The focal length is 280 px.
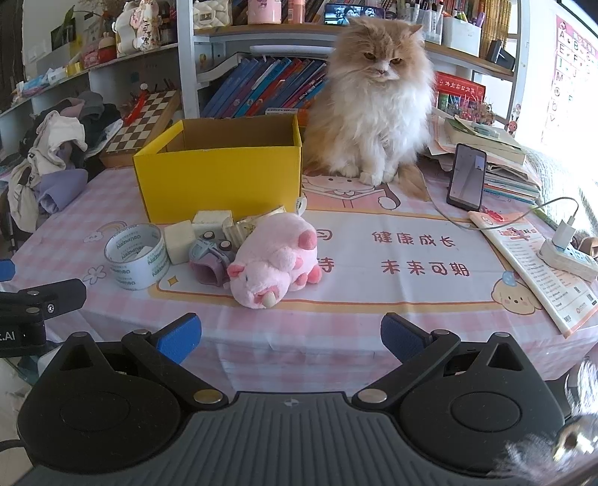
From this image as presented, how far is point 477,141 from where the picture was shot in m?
0.488

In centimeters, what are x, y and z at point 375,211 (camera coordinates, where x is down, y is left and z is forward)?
(-6.2, -14.3, 44.2)

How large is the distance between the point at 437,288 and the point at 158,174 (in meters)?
0.401

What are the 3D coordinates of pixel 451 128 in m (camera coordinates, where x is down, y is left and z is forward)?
(-0.277, -0.376, 0.521)

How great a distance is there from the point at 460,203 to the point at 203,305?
47.8cm

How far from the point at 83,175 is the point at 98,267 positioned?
32.0 centimetres

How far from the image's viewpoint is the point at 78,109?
55.1 centimetres

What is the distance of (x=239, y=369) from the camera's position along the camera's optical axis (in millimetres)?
277

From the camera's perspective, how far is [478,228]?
0.402 m

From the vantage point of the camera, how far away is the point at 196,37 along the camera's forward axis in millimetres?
559

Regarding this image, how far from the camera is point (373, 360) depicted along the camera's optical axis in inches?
9.84

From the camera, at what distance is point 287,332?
0.867 ft

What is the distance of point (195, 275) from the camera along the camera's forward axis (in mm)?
322

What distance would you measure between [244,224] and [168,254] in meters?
0.103

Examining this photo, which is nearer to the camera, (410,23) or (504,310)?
(504,310)

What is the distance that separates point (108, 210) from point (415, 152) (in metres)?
0.618

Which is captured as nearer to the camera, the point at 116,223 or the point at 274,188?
the point at 274,188

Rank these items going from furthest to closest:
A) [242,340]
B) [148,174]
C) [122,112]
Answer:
[122,112] → [148,174] → [242,340]

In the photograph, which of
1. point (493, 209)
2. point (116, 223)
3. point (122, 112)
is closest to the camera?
point (116, 223)

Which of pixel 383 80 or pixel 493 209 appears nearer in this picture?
pixel 383 80

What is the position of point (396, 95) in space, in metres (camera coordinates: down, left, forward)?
(-0.245, -0.172, 0.372)

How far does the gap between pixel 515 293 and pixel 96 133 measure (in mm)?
977

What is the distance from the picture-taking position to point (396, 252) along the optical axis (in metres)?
0.359
